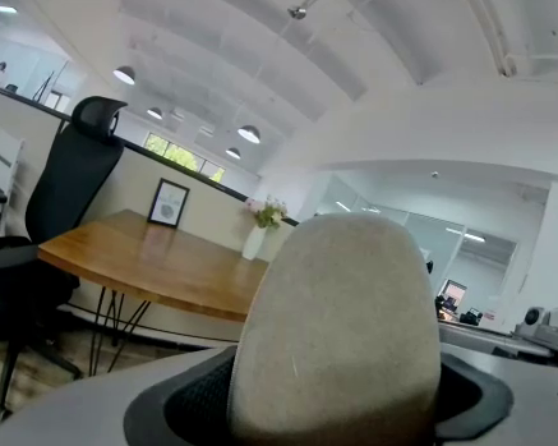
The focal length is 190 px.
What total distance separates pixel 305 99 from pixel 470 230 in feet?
14.20

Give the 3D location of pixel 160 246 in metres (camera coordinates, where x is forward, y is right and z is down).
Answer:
(0.671, -0.429, 0.071)

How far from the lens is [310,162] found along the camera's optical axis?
379.1 centimetres

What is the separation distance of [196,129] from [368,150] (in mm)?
5376

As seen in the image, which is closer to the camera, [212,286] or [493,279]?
[212,286]

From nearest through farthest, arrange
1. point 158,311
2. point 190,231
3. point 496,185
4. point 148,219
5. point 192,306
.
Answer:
1. point 192,306
2. point 148,219
3. point 190,231
4. point 158,311
5. point 496,185

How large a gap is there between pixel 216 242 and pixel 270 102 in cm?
470.7

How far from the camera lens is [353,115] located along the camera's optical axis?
3130 millimetres

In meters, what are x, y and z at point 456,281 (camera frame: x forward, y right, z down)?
(3.016, 3.936, 1.239)

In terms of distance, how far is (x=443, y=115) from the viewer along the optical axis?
4.854 ft

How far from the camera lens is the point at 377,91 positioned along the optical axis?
9.093 feet

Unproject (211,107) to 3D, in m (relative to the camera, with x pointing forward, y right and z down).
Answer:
(5.438, -2.070, -3.349)

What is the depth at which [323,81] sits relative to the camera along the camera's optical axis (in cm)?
335.4

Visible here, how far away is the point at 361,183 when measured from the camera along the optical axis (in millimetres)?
4170

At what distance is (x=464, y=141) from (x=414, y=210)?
7.744 ft

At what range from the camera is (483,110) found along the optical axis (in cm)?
107.4

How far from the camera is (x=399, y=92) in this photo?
2.27 m

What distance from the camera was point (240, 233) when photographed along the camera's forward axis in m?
1.08

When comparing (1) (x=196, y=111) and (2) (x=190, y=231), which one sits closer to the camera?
(2) (x=190, y=231)

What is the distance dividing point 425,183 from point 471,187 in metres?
0.89

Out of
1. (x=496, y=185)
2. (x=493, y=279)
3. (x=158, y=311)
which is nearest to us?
(x=158, y=311)

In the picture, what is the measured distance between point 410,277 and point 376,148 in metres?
2.70

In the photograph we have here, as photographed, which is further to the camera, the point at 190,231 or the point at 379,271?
the point at 190,231
